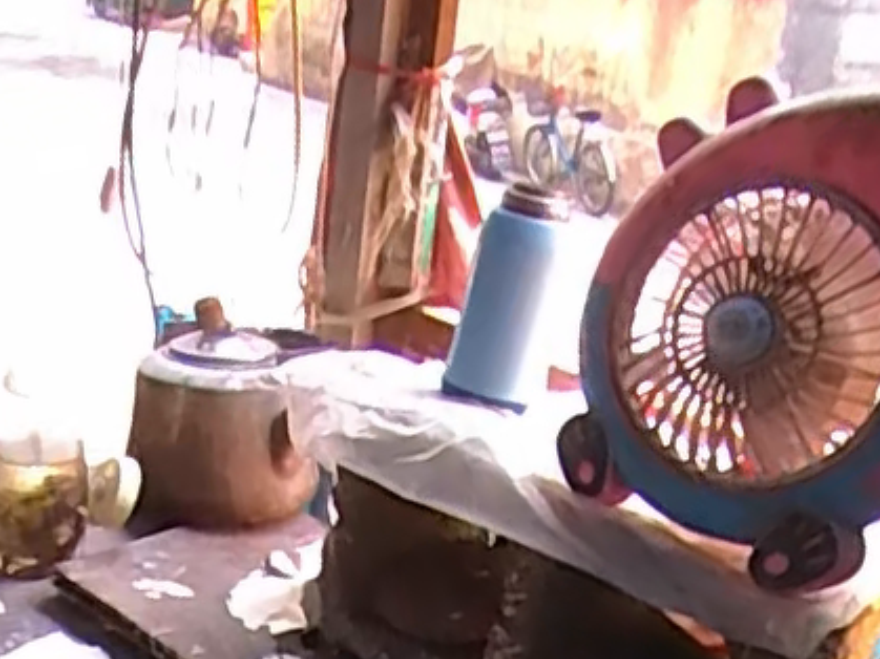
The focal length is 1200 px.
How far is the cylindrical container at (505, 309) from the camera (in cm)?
95.4
